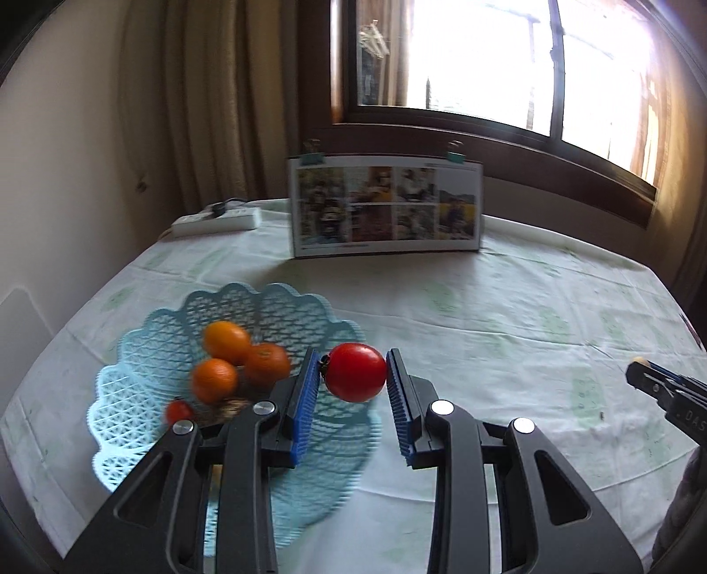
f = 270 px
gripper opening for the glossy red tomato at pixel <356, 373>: 2.9 cm
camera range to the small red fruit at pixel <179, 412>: 15.9 cm
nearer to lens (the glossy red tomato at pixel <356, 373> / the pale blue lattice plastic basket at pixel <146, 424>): the glossy red tomato
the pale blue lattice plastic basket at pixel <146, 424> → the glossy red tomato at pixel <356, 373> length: 18.3 cm
